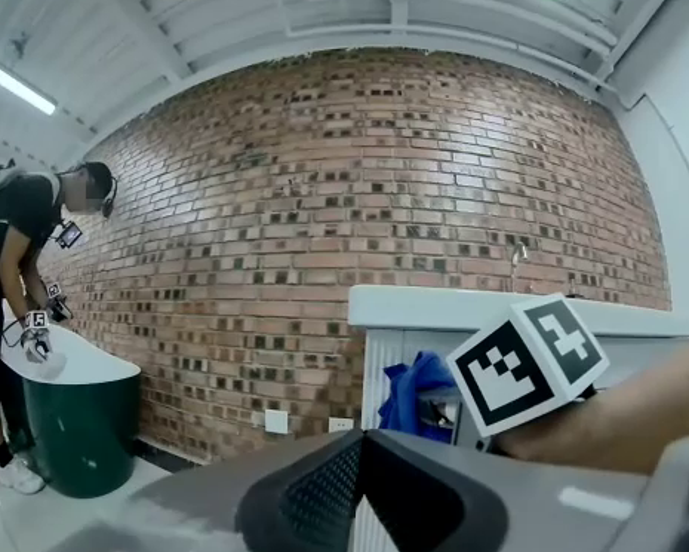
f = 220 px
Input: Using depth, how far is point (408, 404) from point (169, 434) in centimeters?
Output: ~119.9 cm
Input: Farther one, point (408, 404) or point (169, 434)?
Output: point (169, 434)
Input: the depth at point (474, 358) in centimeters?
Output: ~13.2 cm
